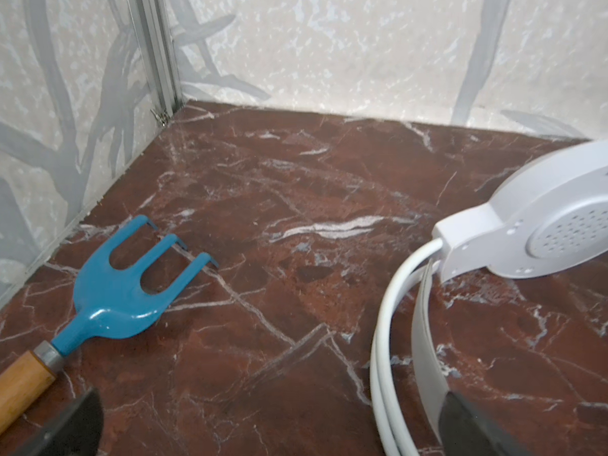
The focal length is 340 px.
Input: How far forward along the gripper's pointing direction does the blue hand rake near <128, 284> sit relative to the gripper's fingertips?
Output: Something like 4.9 inches.
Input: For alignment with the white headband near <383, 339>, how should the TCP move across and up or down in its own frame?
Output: The gripper should go 2.4 inches right and 1.5 inches down.
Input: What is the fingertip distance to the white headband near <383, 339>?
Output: The white headband near <383, 339> is 3.8 inches away.
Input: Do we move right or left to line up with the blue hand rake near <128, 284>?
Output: Left.
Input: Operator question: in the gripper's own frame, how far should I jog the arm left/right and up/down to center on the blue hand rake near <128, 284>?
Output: To line the gripper up with the blue hand rake near <128, 284> in its own frame, it should move 3.5 inches left and 2.0 inches down.
